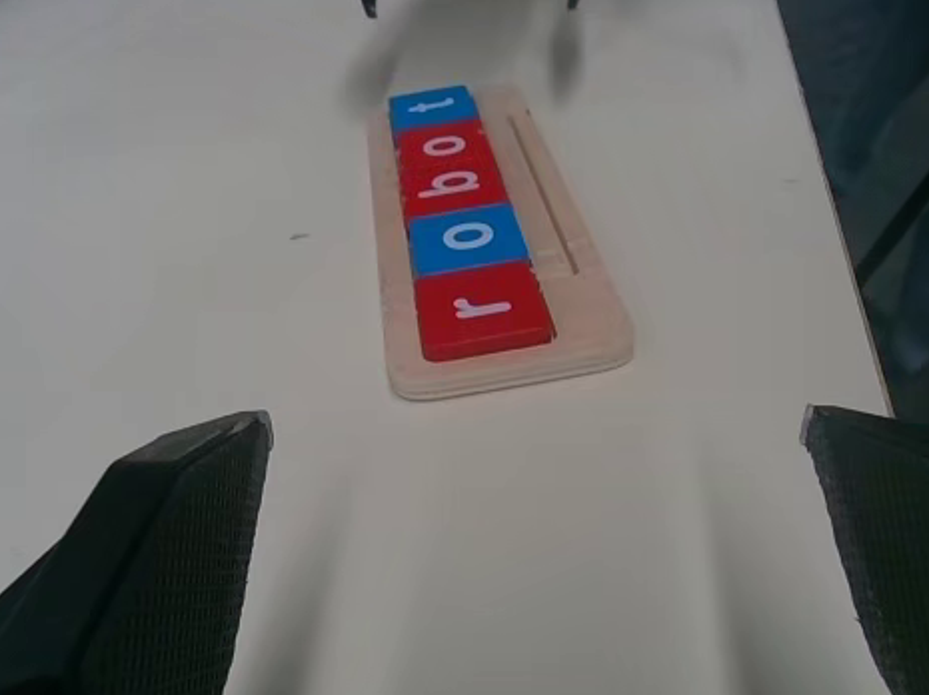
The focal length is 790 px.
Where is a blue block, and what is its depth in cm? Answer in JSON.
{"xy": [476, 238], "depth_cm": 22.9}
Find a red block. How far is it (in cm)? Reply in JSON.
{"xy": [484, 310], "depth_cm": 20.6}
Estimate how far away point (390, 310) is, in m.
0.219
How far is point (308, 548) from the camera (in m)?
0.166
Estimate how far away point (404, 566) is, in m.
0.162
